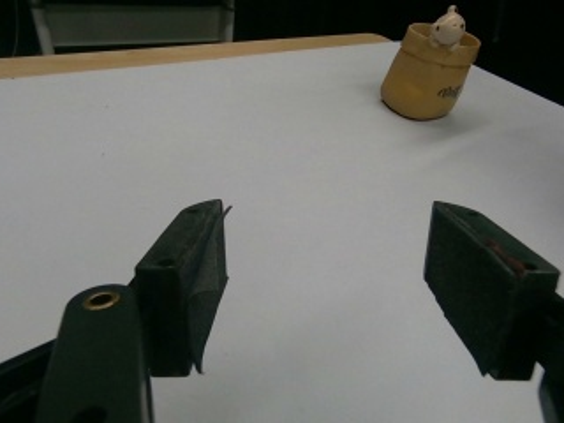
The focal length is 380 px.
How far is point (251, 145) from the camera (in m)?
0.318
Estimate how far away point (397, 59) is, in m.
0.391
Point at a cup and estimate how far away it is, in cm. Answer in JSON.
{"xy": [429, 74], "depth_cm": 37.1}
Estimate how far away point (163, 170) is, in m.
0.275
